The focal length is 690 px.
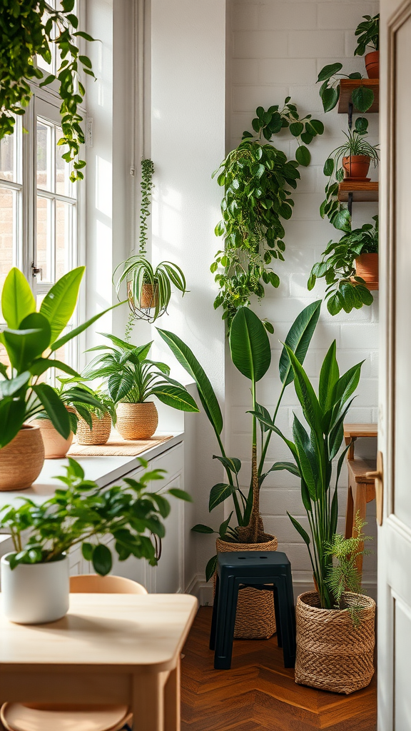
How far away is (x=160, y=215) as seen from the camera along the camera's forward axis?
351 cm

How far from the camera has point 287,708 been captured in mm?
2508

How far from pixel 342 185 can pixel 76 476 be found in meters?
2.34

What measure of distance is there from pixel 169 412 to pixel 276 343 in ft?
2.42

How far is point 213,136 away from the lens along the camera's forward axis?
11.3 ft

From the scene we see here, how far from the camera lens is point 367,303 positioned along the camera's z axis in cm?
332

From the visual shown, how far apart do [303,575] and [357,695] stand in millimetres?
1026

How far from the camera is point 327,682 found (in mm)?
2631

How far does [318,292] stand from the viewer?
360 centimetres

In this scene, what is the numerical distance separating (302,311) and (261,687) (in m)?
1.59

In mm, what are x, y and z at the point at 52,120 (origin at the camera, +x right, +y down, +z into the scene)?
(-653, -1046, 2949)

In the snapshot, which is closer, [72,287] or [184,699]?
[72,287]

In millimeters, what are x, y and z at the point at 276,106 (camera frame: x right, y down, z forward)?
(358, -1304, 3482)

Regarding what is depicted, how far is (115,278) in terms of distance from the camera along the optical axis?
3.46 m

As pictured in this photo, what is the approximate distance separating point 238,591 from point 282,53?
8.74 feet

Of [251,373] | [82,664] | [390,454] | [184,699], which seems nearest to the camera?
[82,664]

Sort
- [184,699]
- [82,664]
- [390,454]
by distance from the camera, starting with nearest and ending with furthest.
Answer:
[82,664] → [390,454] → [184,699]

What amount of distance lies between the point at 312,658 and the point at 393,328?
4.89 feet

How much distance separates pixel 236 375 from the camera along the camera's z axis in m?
3.64

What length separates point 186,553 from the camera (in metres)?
3.33

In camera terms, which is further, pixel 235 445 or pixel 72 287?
pixel 235 445

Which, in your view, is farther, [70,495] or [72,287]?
[72,287]

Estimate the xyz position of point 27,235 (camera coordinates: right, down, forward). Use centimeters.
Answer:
(-70, -51, 272)
